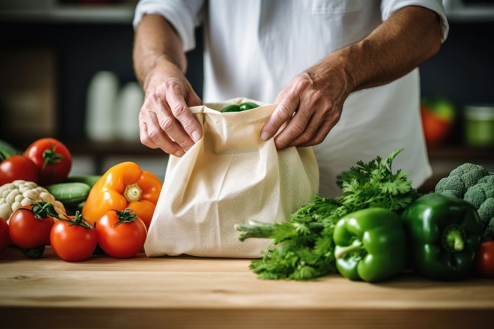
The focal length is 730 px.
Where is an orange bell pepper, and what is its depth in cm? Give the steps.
Position in the image: (124, 193)
Opposite edges: (85, 202), (160, 184)
Size in pixels = √((160 − 85)² + (202 − 184)²) = 77 px
Real size ≈ 10.7 cm
Depth = focal length × real size / size in pixels = 730 × 10.7 / 77 = 101.4 cm
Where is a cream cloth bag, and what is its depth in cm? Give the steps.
Position in the image: (228, 187)
Opposite edges: (147, 255), (294, 147)
Size in pixels = √((294 − 147)² + (255 − 147)²) = 182 px
Real size ≈ 22.8 cm
Depth = focal length × real size / size in pixels = 730 × 22.8 / 182 = 91.5 cm
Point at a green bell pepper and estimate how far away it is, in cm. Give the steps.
Position in the image: (442, 236)
Opposite edges: (430, 193), (455, 279)
Size in pixels = √((455 − 430)² + (279 − 193)²) = 90 px
Real size ≈ 9.9 cm
Depth = focal length × real size / size in pixels = 730 × 9.9 / 90 = 80.3 cm
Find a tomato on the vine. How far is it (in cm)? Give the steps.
Position in the image: (32, 228)
Opposite edges: (22, 253), (41, 202)
Size in pixels = √((41 − 22)² + (253 − 202)²) = 54 px
Real size ≈ 6.8 cm
Depth = focal length × real size / size in pixels = 730 × 6.8 / 54 = 91.9 cm
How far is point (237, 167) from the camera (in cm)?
93.5
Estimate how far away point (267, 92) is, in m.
1.243
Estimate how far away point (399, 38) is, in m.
1.066
